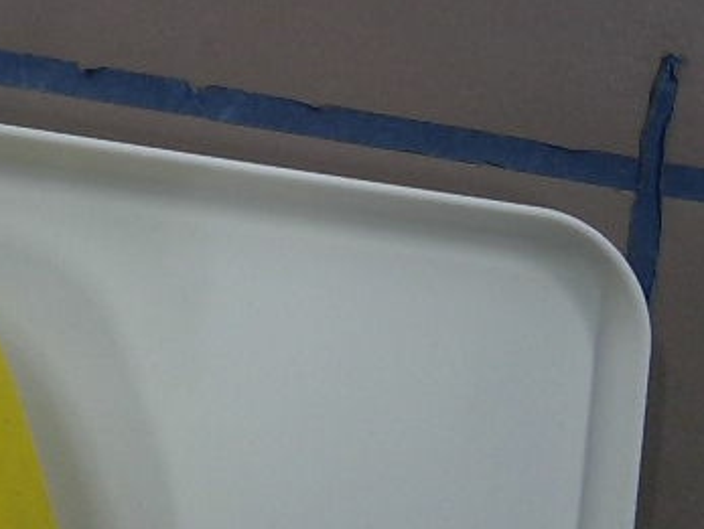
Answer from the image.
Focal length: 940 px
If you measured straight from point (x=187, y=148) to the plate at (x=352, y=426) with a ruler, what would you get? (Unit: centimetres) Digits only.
8.9
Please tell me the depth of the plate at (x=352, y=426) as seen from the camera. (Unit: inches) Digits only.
10.3
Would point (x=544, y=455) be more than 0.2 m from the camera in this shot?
Yes
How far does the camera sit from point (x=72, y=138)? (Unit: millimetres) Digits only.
246
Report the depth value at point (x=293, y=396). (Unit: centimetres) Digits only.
25.9
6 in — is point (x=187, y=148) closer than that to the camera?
No
